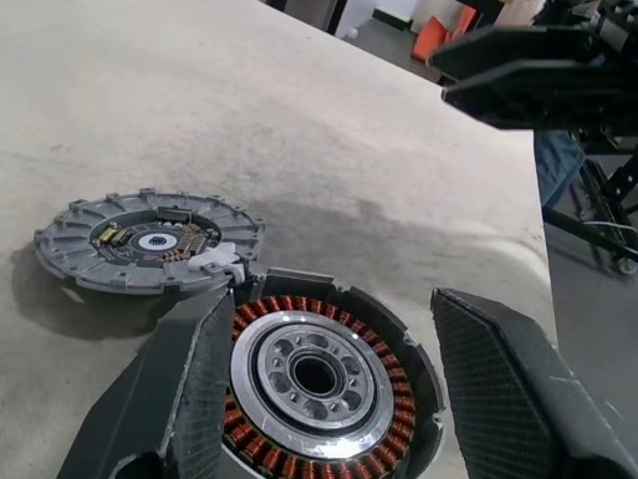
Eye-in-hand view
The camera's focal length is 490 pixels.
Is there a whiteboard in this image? no
